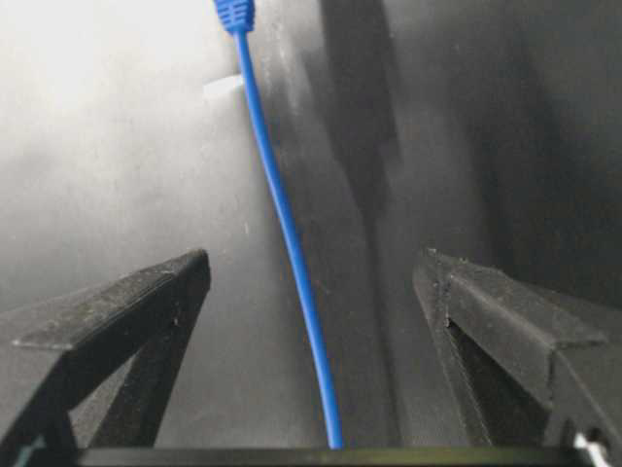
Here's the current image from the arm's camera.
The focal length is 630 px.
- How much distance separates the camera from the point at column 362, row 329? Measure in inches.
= 9.5
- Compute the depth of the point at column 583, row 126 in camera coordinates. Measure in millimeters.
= 239
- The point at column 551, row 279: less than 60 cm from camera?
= Yes.
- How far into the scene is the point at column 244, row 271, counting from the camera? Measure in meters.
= 0.255
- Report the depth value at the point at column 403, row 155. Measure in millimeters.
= 251
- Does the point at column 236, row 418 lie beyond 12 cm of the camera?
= Yes.
